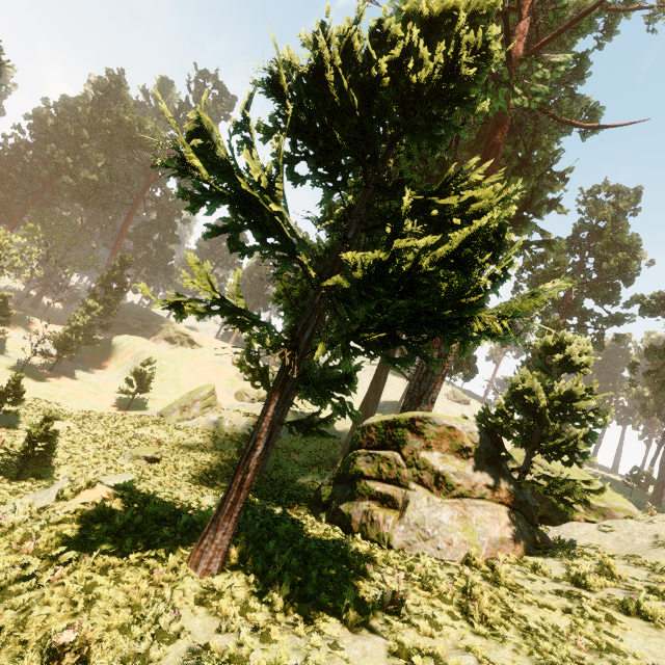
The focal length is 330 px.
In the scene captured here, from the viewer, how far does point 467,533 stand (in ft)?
36.7

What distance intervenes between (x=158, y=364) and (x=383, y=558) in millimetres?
47476

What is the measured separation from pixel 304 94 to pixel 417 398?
1432 centimetres

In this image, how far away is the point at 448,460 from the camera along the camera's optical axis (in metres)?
12.9

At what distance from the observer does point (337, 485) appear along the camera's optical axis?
52.0ft

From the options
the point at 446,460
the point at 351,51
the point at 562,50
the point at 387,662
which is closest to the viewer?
the point at 387,662

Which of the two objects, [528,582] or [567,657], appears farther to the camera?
[528,582]

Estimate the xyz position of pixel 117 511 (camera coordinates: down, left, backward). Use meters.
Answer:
(4.98, 5.96, -9.23)

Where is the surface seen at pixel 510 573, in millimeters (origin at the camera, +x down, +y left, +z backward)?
(6907, -5117, -9547)

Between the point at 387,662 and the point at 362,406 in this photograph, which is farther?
the point at 362,406

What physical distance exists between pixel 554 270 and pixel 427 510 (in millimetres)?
33314

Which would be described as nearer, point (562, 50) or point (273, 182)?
point (273, 182)

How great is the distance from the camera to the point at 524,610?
7164 millimetres

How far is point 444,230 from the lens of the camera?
8.30 meters

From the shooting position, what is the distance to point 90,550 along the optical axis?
23.4ft

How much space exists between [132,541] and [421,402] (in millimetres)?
13535

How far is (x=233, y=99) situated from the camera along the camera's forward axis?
67000mm

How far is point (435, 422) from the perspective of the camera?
44.3 ft

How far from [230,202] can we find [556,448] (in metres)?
13.6

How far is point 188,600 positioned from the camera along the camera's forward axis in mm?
6383

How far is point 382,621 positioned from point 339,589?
3.76 ft

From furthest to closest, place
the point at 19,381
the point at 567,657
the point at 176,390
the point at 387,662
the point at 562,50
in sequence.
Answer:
the point at 176,390 → the point at 562,50 → the point at 19,381 → the point at 567,657 → the point at 387,662

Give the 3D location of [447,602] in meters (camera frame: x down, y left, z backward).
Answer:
(5.91, -2.52, -7.29)
